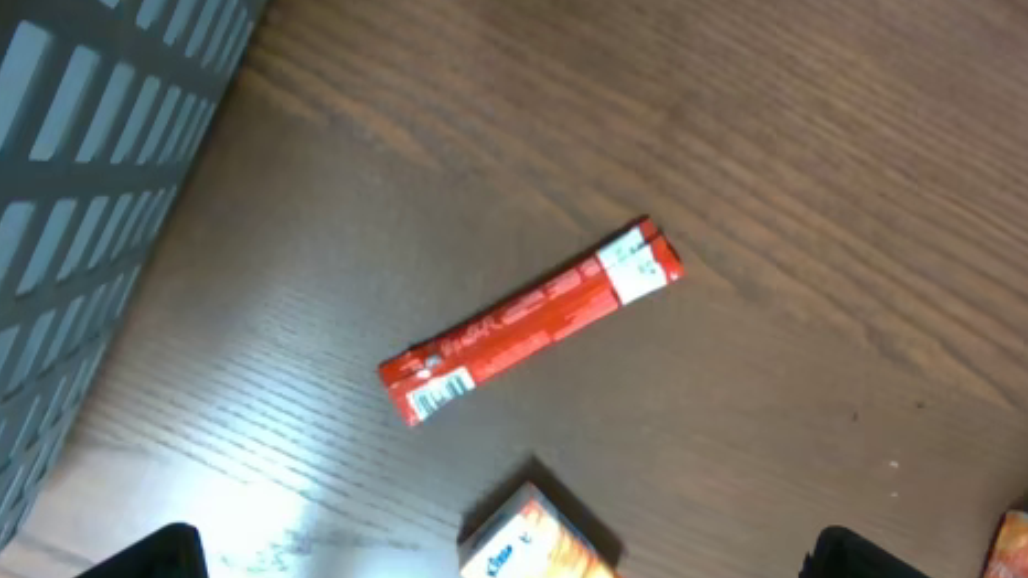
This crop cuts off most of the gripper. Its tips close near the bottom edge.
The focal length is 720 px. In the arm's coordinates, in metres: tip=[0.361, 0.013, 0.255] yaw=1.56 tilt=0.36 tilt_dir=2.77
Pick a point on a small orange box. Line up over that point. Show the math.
Small orange box: at (534, 568)
Where the gripper would land: (426, 313)
Offset right in the image ~ 0.053 m
Offset up in the image ~ -0.124 m
Image right, in the arm's axes = (cos(yaw), sin(yaw)) = (cos(1.56), sin(1.56)) = (0.011, 1.000)
Image up, in the arm's axes = (-sin(yaw), cos(yaw)) = (-1.000, 0.011)
Move = offset right * image right + offset up * image up = 0.053 * (0.011, 1.000) + (-0.124) * (-1.000, 0.011) = (0.125, 0.052) m
Target = tip + move = (0.361, 0.013) + (0.125, 0.052) = (0.486, 0.065) m
Length of the move = sqrt(0.125**2 + 0.052**2) = 0.135 m
Lined up already (within 0.02 m)? 0.135 >= 0.02, so no
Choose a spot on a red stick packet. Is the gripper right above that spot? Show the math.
Red stick packet: at (634, 265)
Where the gripper would land: (426, 313)
Offset right in the image ~ 0.103 m
Offset up in the image ~ 0.026 m
Image right, in the arm's axes = (cos(yaw), sin(yaw)) = (cos(1.56), sin(1.56)) = (0.011, 1.000)
Image up, in the arm's axes = (-sin(yaw), cos(yaw)) = (-1.000, 0.011)
Move = offset right * image right + offset up * image up = 0.103 * (0.011, 1.000) + 0.026 * (-1.000, 0.011) = (-0.025, 0.103) m
Target = tip + move = (0.361, 0.013) + (-0.025, 0.103) = (0.336, 0.116) m
Length of the move = sqrt((-0.025)**2 + 0.103**2) = 0.106 m
Lined up (within 0.02 m)? 0.106 >= 0.02, so no
